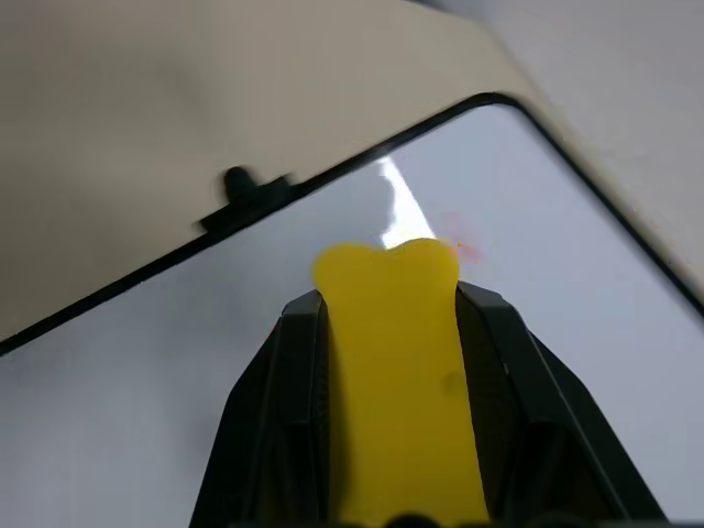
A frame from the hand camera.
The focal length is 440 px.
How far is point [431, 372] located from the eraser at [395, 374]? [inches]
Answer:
0.3 in
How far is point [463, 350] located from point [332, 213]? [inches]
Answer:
2.4 in
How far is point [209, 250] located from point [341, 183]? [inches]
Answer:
1.8 in
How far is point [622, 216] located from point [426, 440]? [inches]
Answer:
3.5 in
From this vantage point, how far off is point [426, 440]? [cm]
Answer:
8.3 cm
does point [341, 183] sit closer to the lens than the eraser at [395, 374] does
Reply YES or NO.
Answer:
NO
